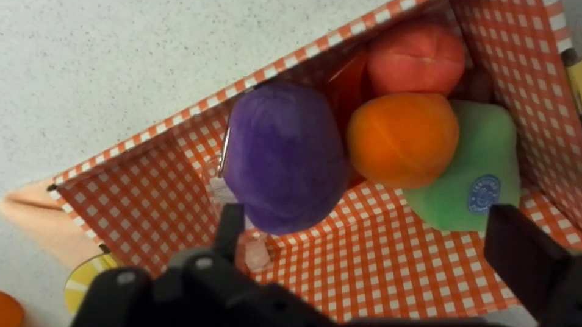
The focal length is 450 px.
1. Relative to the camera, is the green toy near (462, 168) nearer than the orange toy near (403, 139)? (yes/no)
No.
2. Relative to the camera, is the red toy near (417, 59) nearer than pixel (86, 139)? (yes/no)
Yes.
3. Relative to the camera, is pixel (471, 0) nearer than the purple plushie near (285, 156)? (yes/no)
No.
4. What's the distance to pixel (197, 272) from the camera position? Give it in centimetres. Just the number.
11.1
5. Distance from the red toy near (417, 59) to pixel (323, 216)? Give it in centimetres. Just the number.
9.2
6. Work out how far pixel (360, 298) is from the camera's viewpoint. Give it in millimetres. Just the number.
301
